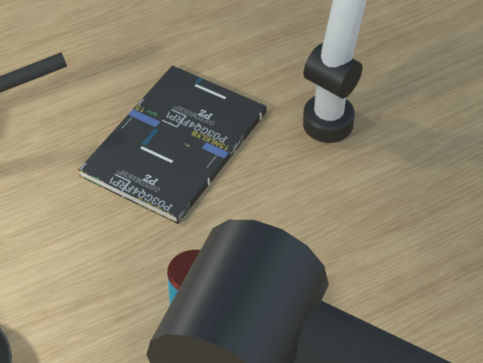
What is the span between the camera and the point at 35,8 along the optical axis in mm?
1837

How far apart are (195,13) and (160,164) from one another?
1.114 ft

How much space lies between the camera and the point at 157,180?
1.585m

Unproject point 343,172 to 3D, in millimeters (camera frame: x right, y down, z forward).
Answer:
(147, -14, 1615)

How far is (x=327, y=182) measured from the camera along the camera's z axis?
160.2cm

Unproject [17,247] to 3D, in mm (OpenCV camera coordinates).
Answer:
(-307, 90, 1527)

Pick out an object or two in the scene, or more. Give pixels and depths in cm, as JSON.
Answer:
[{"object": "book", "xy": [173, 144], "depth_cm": 162.9}]

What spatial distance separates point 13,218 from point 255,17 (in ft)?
1.767

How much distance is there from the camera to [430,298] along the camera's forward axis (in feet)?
4.843

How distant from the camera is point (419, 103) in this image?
1.702 metres

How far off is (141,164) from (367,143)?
13.23 inches

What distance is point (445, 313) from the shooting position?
1461 mm

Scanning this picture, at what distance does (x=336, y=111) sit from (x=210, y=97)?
201 mm

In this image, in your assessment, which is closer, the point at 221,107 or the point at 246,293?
the point at 246,293

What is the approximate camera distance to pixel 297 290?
29.56 inches

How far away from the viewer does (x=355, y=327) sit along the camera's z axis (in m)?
0.783

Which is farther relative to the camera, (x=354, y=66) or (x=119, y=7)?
(x=119, y=7)

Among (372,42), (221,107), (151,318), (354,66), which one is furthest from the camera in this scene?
(372,42)
